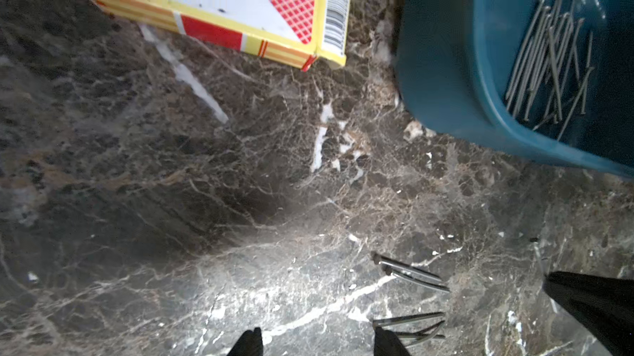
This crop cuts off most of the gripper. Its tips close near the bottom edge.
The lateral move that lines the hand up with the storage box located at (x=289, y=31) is 14 mm left.
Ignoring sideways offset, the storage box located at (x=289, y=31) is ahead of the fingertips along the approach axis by 70 mm.
